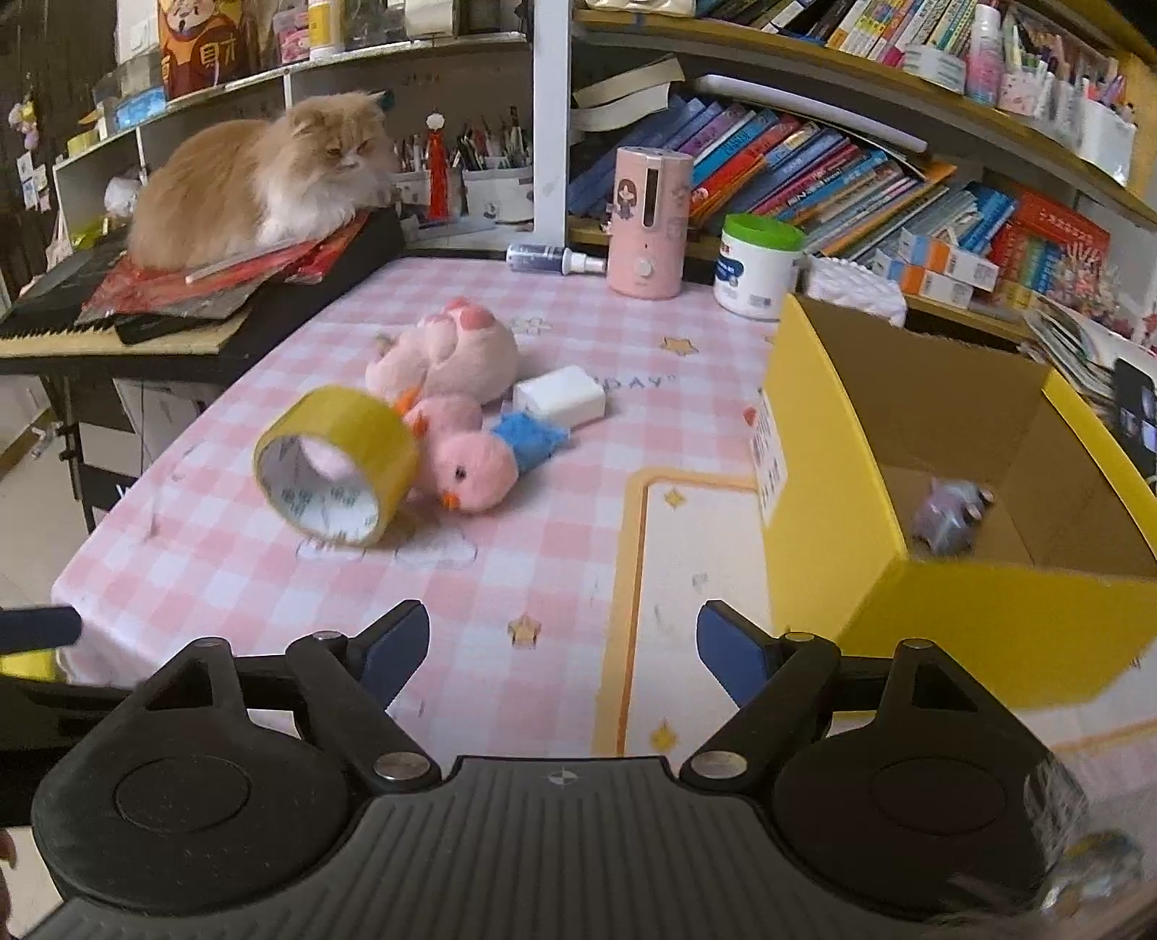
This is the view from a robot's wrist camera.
Question: Along the viewing direction, how far away is the white block at <559, 395>? No need to be exact.
Answer: Depth: 367 millimetres.

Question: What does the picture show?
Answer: A gripper faces a table with a checked cloth, holding plush toys, a roll of tape and an open box, while a cat rests nearby and shelves of books stand behind.

Question: Now find how far the object at <471, 467> is from the yellow box at <832, 463>. No need to be exact.
Answer: It comes to 182 millimetres.

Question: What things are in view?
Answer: There are a cat, plush toys, a roll of tape, a white block, an open cardboard box, a tub, a marker-like bottle, books and a gripper.

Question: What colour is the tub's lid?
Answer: The tub's lid is green.

Question: teleop here, will the white block at <559, 395> fit between the pads at 100 millimetres open? (yes/no)
Answer: Yes

